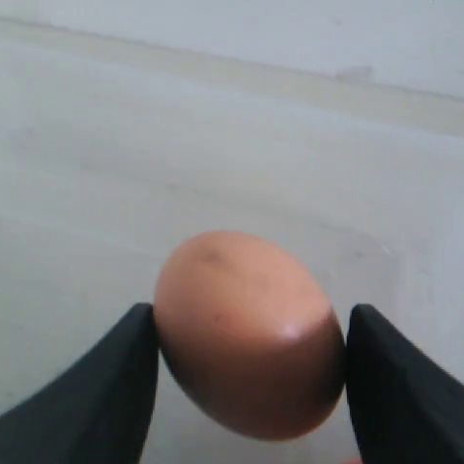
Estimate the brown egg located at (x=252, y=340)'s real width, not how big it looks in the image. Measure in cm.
3.8
